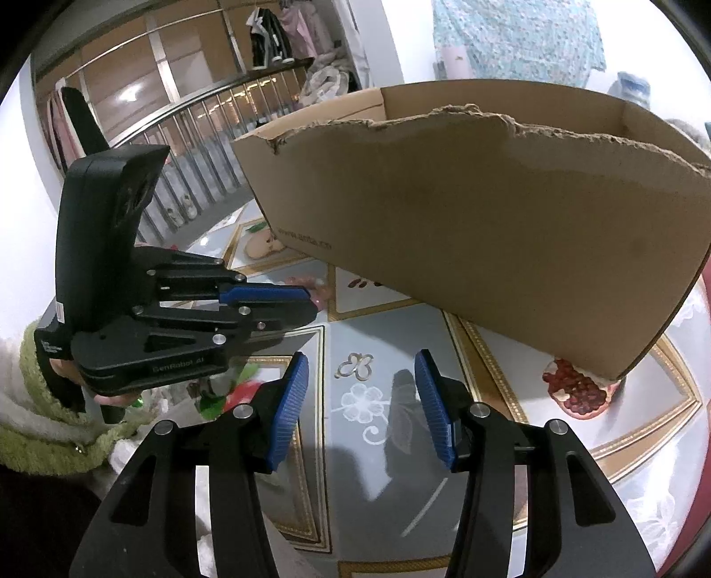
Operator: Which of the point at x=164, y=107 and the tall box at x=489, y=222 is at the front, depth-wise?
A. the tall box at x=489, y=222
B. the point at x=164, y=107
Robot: A.
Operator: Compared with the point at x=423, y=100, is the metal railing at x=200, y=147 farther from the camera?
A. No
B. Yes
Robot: B.
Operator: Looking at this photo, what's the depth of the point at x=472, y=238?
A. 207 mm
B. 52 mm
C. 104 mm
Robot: C.
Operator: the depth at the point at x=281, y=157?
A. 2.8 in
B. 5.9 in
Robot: B.
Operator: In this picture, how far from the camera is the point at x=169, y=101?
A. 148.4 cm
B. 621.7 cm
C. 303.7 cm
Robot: A.
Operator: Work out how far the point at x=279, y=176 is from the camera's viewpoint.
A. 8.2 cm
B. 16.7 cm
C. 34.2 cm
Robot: B.
